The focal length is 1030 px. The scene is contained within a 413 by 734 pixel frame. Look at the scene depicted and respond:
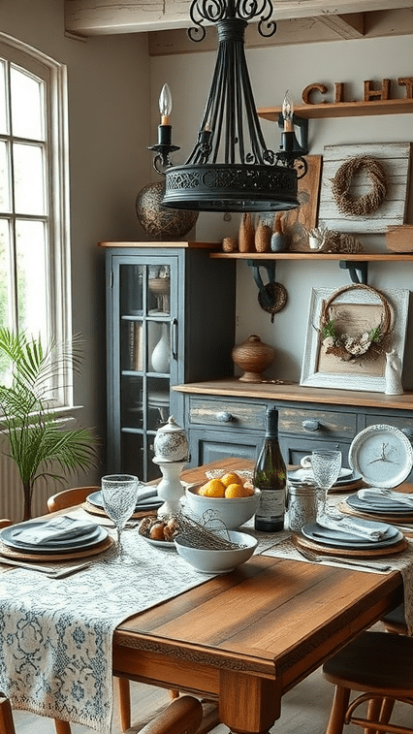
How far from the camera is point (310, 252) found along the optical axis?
5.12m

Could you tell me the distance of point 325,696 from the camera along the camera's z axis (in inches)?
142

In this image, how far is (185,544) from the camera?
2.40 meters

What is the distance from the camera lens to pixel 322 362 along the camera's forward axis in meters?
5.19

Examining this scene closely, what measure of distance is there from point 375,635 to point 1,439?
2.34 meters

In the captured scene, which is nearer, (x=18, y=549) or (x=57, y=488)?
(x=18, y=549)

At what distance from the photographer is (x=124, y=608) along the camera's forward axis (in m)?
2.16

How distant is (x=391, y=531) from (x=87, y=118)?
11.0 ft

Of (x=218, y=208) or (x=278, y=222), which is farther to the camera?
(x=278, y=222)

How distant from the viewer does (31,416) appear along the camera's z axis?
490cm

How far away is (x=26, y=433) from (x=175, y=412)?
85cm

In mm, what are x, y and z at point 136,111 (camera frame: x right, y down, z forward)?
(-381, -1381, 5672)

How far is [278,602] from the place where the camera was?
222 centimetres

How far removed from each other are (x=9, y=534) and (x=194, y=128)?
11.4 ft

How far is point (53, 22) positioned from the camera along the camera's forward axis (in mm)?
5096

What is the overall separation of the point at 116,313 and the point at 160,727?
3.60m

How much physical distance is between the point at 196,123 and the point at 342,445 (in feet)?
6.66

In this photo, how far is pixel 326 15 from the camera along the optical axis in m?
4.75

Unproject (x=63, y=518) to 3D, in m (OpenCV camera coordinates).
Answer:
(-0.39, 0.41, 2.80)

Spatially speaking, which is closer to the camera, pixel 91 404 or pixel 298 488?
pixel 298 488

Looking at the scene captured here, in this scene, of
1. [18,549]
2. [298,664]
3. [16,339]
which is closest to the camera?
[298,664]

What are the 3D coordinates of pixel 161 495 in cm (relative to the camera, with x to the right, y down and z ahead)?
(-12, 35, 282)

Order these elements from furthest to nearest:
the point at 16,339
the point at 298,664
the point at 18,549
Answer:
the point at 16,339 > the point at 18,549 > the point at 298,664
